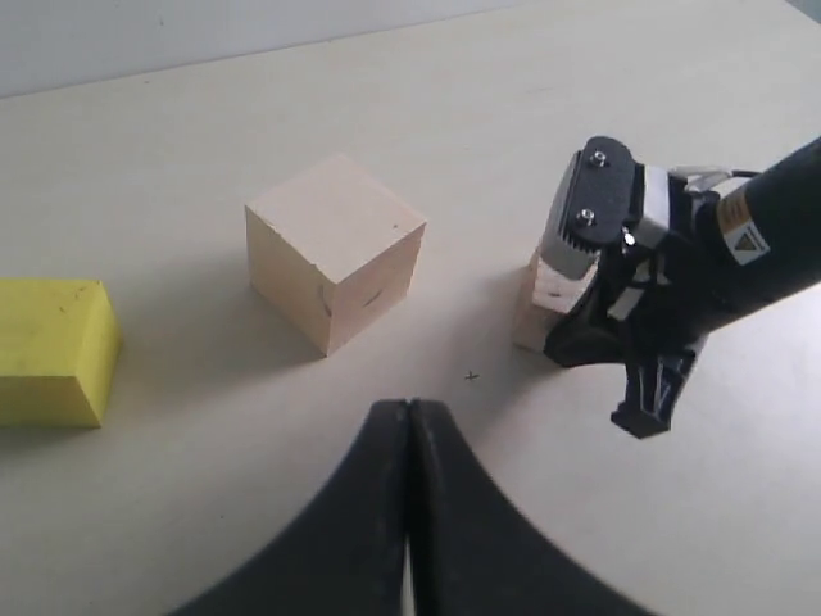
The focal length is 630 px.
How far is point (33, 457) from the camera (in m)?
0.35
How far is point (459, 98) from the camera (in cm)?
61.0
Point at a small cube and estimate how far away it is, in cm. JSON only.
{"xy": [335, 240], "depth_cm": 37.0}
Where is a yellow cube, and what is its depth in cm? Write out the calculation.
Pixel: (60, 339)
Edges: (60, 280), (60, 425)
Size in the image = 425 - 280 = 145 px
Actual size: about 8.0 cm
Depth = focal length * actual size / size in the image = 630 * 8.0 / 145 = 34.8 cm
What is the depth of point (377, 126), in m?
0.56
